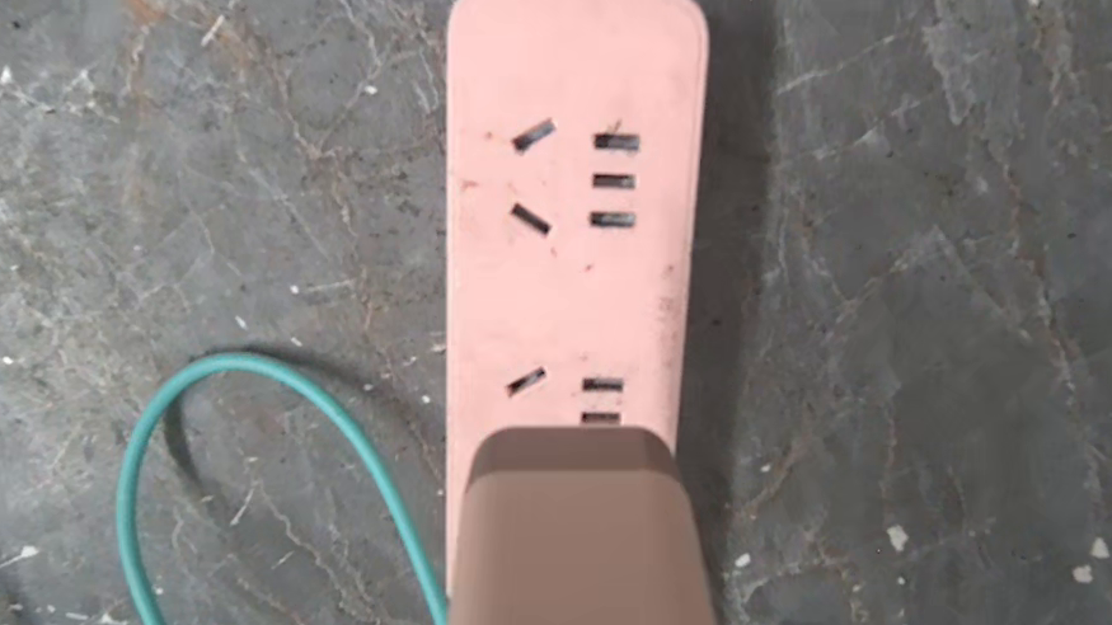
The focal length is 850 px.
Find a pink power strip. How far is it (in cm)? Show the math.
Position in the image: (576, 69)
Edge pixels: (447, 278), (688, 278)
Apparent size = 688 - 447 = 241 px
Actual size: about 4.3 cm
Depth = focal length * actual size / apparent size = 850 * 4.3 / 241 = 15.2 cm
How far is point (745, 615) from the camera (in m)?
0.21
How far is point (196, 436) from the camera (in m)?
0.18
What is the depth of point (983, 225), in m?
0.19
